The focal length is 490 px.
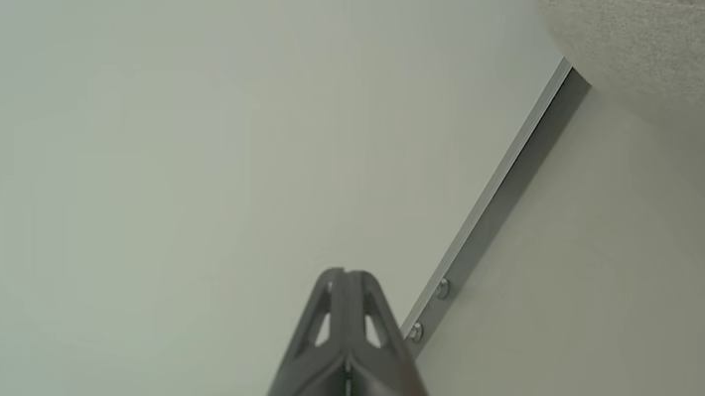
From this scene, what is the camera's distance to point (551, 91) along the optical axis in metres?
0.692

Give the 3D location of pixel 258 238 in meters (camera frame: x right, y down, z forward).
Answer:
(-0.136, 0.060, 0.703)

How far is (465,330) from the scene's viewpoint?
80.2 centimetres

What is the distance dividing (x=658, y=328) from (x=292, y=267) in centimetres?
47.3

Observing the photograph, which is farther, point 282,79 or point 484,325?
point 484,325

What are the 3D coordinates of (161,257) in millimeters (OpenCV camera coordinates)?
(-274, 86, 684)

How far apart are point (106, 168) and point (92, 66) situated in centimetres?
12.7

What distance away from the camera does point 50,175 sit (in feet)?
1.956

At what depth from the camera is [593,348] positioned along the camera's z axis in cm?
57.3

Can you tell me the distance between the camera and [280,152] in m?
0.655

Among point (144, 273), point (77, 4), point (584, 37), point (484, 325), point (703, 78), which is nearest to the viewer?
point (703, 78)

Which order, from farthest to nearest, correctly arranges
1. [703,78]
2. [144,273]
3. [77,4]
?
[144,273] > [77,4] > [703,78]

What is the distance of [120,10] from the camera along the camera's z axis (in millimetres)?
544

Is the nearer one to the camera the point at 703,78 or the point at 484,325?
the point at 703,78

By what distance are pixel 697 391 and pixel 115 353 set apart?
765 millimetres

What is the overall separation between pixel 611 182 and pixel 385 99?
0.305 meters

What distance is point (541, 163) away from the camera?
76.9 cm

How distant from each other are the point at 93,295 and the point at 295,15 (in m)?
0.483

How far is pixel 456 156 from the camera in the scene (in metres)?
0.709

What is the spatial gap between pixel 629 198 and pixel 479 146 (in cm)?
20.2

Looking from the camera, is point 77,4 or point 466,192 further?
point 466,192

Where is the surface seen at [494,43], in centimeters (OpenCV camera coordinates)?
(18.1, -19.6, 64.7)

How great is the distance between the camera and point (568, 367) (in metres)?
0.594
